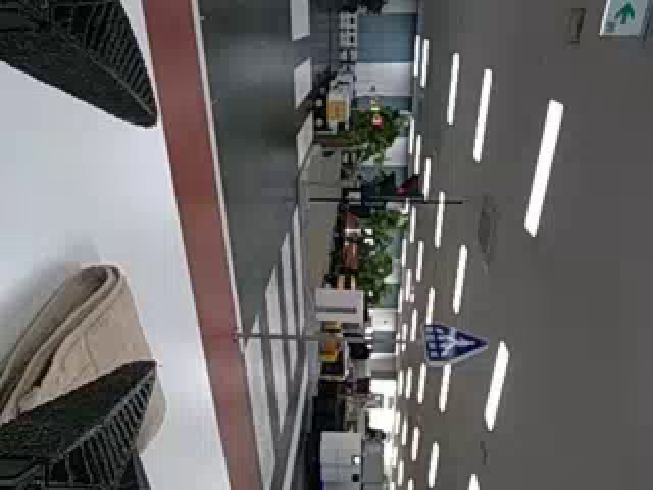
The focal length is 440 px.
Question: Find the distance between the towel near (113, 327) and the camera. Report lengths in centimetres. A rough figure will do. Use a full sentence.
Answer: The towel near (113, 327) sits 35 centimetres from the camera.

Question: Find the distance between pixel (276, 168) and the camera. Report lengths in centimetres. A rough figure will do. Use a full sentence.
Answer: Pixel (276, 168) sits 528 centimetres from the camera.

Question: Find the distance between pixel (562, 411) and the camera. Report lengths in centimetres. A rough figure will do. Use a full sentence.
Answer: Pixel (562, 411) sits 357 centimetres from the camera.

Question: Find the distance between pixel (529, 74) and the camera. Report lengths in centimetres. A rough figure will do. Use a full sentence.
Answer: Pixel (529, 74) sits 448 centimetres from the camera.

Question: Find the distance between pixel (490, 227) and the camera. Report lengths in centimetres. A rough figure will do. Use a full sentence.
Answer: Pixel (490, 227) sits 566 centimetres from the camera.

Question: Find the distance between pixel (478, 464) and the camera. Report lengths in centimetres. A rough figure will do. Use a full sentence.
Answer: Pixel (478, 464) sits 585 centimetres from the camera.

